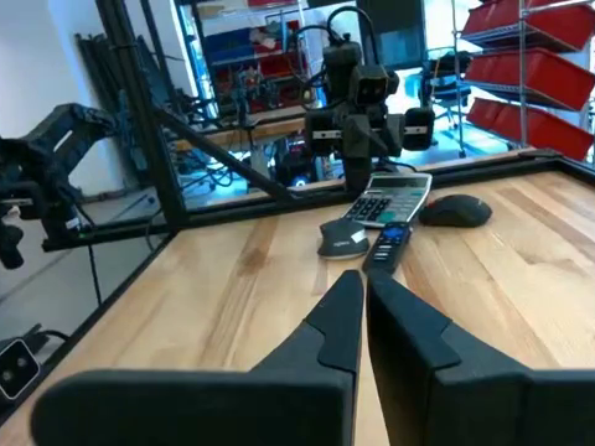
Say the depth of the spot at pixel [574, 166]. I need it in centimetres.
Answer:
About 62.8 centimeters.
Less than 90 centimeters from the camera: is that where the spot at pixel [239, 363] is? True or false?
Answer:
true
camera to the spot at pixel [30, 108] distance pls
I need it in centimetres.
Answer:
363.9 centimeters.
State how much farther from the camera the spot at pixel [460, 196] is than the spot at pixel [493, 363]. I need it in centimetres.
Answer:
49.3 centimeters more distance.
